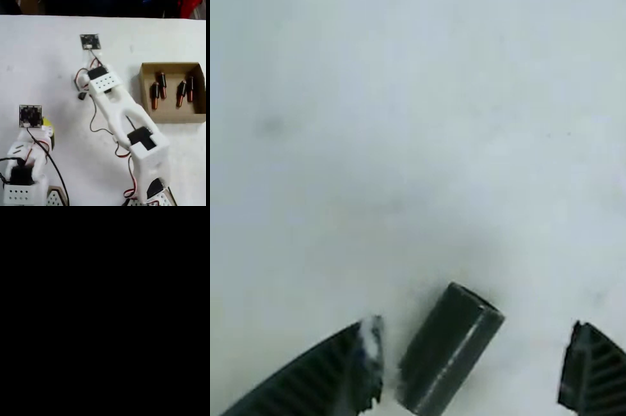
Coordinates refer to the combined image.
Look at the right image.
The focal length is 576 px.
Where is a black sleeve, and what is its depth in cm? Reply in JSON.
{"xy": [448, 351], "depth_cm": 15.9}
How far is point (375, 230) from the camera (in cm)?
17.6
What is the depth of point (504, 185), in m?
0.170
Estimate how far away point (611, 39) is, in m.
0.166
